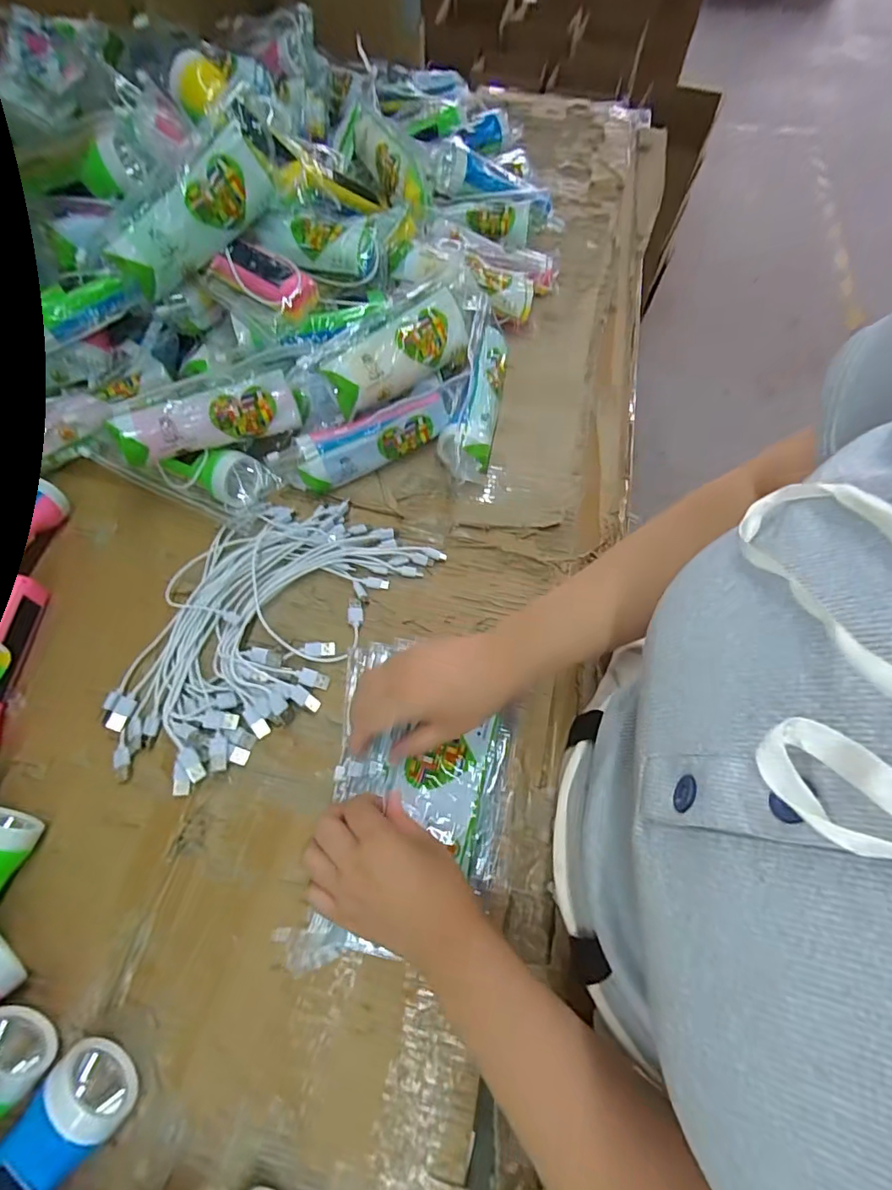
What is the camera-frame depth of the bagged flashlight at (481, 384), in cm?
55.4
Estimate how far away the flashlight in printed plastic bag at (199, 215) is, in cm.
49.3
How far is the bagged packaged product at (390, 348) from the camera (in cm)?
53.3
